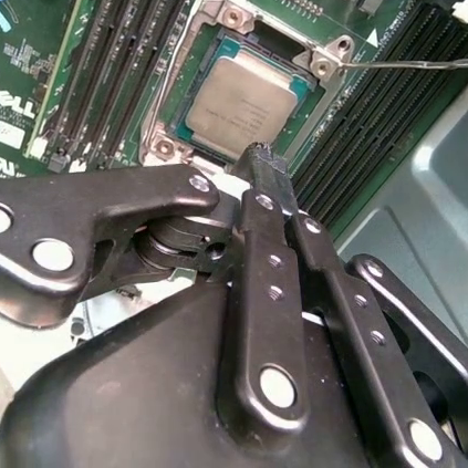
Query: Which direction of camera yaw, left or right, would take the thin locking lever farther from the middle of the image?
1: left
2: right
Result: 1
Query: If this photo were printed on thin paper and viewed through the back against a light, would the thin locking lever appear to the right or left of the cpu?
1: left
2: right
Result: 1
